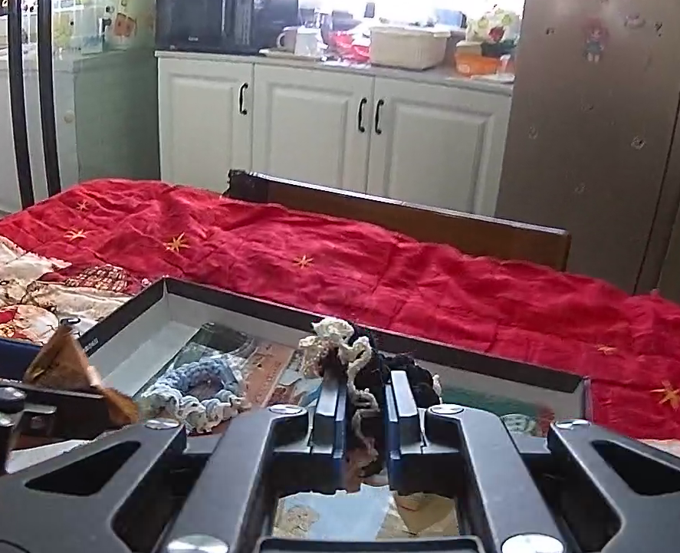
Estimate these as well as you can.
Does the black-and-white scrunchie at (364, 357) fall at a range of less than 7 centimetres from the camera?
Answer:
no
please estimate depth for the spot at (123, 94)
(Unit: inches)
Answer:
Depth: 83.1 inches.
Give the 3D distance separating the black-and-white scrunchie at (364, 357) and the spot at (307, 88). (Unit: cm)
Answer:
About 181.6 centimetres, straight-line.
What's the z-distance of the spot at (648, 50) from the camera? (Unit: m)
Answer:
1.066 metres from the camera.
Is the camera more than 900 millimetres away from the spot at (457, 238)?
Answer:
no
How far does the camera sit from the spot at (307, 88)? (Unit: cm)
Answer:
The camera is 183.1 centimetres from the spot at (307, 88).
